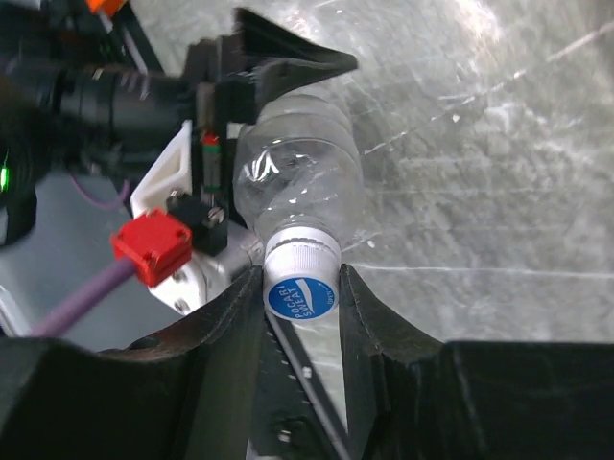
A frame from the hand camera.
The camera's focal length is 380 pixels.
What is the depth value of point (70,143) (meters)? 0.182
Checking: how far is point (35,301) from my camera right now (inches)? 25.5
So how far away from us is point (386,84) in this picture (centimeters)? 34.1
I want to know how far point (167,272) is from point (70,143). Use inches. 4.3
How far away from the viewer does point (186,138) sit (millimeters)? 155
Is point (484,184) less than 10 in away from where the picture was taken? No
